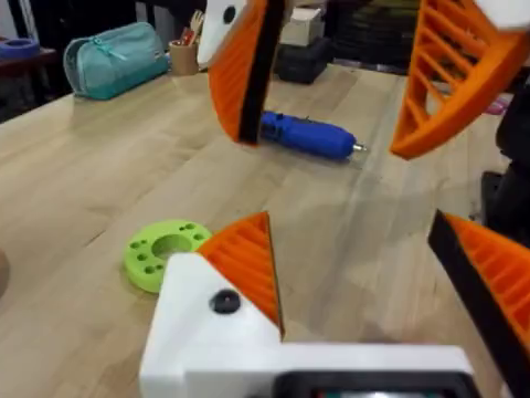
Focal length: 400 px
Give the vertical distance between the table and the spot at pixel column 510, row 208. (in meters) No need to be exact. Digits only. 0.03
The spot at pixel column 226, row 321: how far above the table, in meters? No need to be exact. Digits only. 0.21
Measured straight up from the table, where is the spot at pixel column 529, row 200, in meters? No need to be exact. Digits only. 0.05
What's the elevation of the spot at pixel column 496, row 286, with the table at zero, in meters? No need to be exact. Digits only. 0.21
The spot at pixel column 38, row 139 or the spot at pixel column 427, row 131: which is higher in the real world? spot at pixel column 427, row 131
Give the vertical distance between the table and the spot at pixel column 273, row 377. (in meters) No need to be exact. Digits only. 0.22
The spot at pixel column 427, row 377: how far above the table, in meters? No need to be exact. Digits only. 0.22
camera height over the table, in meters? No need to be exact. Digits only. 0.29
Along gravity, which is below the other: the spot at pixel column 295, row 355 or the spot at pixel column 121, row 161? spot at pixel column 121, row 161
